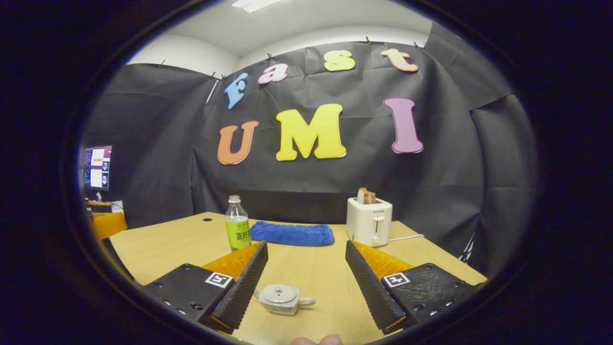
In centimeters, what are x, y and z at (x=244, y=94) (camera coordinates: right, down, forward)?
(-47.9, -70.4, 92.3)

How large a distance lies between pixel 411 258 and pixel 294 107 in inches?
36.88

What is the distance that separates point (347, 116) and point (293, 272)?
745 mm

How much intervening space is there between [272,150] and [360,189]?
0.501 m

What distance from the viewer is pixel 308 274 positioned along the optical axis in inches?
11.74

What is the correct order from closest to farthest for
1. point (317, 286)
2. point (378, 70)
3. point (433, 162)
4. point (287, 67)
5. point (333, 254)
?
point (317, 286) < point (333, 254) < point (433, 162) < point (378, 70) < point (287, 67)

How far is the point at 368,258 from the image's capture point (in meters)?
0.102

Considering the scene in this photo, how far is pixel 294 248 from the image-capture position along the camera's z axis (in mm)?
453

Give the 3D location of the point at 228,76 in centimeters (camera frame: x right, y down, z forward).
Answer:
(-80.8, -114.7, 104.8)

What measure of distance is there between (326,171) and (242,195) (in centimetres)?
49.8

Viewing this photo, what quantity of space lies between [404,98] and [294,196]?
2.596ft

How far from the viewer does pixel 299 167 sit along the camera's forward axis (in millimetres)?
732

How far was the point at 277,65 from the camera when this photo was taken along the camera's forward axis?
88.2 cm

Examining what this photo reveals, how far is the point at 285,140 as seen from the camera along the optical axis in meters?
0.773

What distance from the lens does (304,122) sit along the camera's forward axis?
2.459ft

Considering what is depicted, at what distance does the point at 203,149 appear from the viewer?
0.938 metres

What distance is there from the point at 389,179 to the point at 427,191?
20.4 centimetres

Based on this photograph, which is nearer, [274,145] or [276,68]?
[274,145]

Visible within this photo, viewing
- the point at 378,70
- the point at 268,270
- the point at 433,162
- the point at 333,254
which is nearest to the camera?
the point at 268,270

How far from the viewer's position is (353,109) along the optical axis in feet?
2.198

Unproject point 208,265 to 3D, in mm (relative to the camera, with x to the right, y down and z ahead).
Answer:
(-74, 75, 75)

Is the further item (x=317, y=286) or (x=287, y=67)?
(x=287, y=67)

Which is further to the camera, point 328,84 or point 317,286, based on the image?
point 328,84
